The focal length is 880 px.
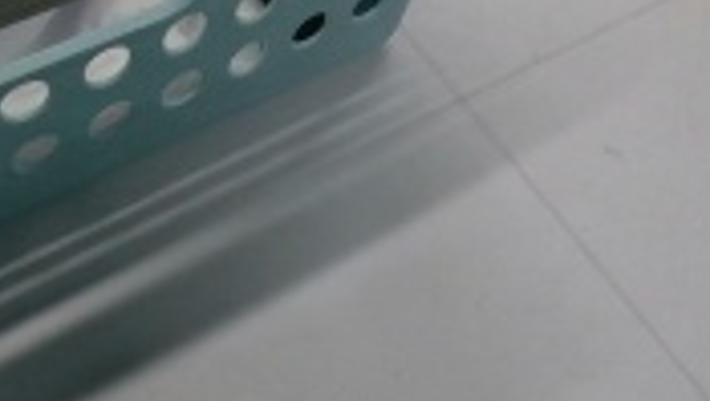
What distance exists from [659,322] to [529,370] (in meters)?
0.031

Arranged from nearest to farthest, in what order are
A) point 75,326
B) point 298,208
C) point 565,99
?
1. point 75,326
2. point 298,208
3. point 565,99

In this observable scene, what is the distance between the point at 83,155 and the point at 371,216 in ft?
0.194

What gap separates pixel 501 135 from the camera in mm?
200

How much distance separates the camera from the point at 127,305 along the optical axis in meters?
0.163

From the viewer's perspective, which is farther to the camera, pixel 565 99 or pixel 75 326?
pixel 565 99

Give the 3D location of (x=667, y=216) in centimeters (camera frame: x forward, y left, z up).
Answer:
(19.7, -6.8, -0.4)

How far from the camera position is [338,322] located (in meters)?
0.170

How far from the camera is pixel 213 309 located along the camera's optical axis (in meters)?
0.166

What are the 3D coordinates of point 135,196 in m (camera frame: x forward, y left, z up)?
(0.176, 0.044, 0.001)

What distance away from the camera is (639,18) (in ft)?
0.742

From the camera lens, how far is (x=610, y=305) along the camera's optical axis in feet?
0.600

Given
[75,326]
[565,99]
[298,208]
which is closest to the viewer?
[75,326]

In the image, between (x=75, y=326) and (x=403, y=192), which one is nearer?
(x=75, y=326)

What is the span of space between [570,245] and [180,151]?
3.31 inches

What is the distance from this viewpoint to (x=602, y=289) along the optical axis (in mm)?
185

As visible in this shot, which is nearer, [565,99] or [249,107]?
[249,107]

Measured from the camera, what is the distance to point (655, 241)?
0.634 feet

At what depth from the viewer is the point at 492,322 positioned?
0.578 ft

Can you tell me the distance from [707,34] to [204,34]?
0.446 feet

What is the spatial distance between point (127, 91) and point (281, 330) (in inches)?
2.07

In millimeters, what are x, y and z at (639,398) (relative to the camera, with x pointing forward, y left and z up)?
(174, -55, -39)

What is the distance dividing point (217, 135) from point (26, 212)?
1.67 inches
